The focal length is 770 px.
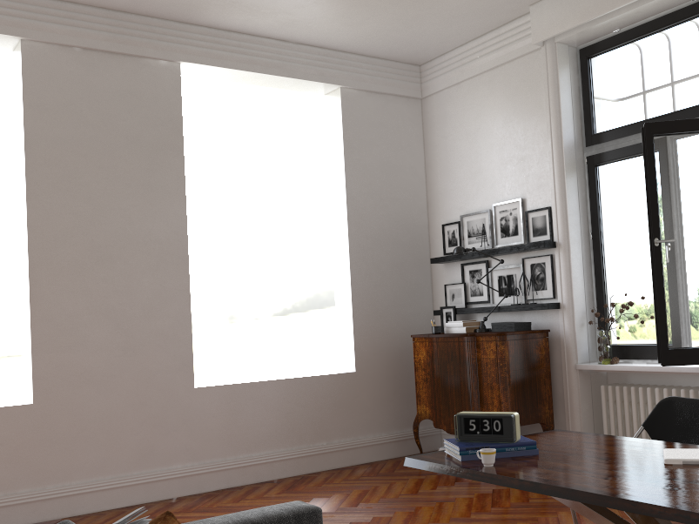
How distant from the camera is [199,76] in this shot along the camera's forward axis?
7.06m

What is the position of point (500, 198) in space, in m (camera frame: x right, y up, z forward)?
(1.40, 0.59, 7.19)

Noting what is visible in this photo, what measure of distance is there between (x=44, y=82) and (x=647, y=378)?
5.36 meters

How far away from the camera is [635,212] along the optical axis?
20.7ft

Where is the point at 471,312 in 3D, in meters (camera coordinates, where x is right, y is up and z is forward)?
(1.15, -0.47, 7.27)

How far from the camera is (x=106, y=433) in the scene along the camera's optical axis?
19.8ft

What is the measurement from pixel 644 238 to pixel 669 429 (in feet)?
8.26

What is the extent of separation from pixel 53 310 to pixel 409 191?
370 centimetres

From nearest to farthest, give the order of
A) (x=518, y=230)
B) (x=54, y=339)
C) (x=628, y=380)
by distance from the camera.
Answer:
(x=54, y=339) → (x=628, y=380) → (x=518, y=230)

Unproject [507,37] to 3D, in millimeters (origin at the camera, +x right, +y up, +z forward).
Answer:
(1436, 2039, 7073)

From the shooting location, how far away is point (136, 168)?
6.39 m

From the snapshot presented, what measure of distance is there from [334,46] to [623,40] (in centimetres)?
264

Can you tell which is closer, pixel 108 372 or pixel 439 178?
pixel 108 372

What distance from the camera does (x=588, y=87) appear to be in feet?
21.9

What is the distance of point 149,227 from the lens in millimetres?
6401

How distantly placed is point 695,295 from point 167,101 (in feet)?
14.6

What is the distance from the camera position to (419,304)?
7894mm

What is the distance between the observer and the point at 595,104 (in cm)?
664

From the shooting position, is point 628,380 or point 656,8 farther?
point 628,380

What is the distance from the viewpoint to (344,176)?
7.54 m

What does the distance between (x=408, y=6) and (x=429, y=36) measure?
78cm

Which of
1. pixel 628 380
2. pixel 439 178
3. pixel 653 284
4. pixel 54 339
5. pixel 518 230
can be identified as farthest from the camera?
pixel 439 178

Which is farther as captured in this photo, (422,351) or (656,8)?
(422,351)
